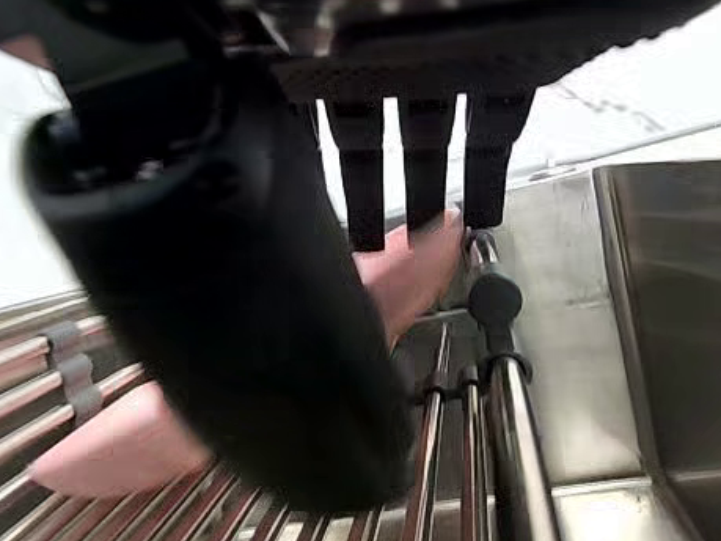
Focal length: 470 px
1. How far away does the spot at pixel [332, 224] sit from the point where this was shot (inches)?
Close to 2.5 in.
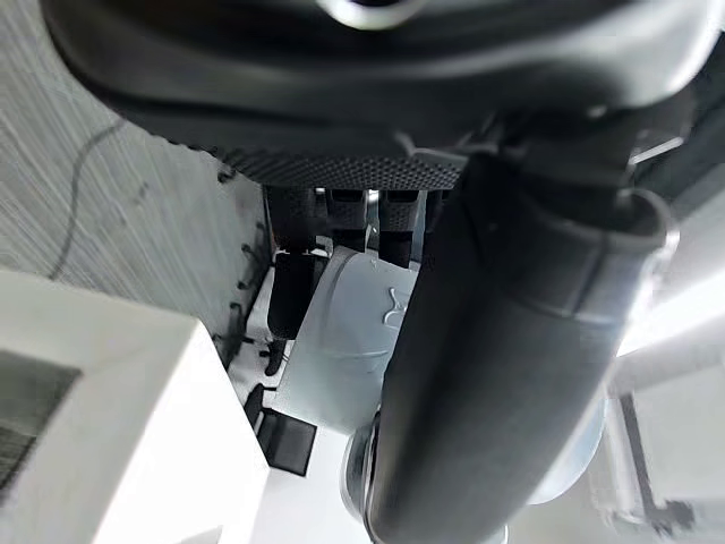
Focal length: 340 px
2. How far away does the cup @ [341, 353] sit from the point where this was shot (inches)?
Close to 4.4 in.
